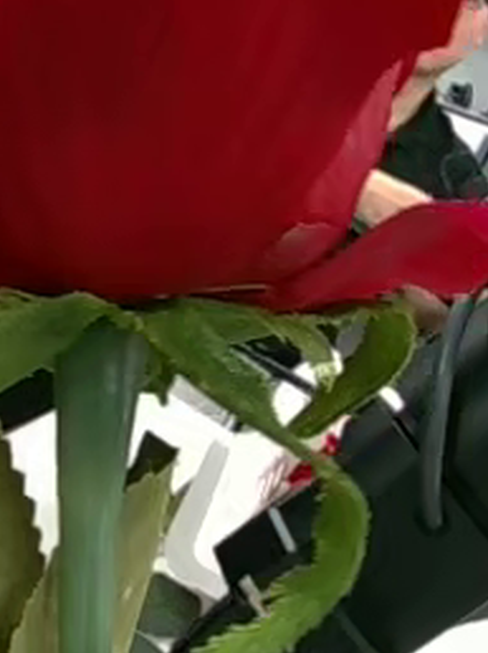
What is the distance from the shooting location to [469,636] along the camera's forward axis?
0.738 metres

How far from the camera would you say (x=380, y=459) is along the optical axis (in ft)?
1.023

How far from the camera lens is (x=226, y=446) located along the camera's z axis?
2.099 ft

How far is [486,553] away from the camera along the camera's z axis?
11.80 inches

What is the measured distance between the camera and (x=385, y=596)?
304mm

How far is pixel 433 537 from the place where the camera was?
0.300 metres

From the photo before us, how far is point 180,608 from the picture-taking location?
0.635m
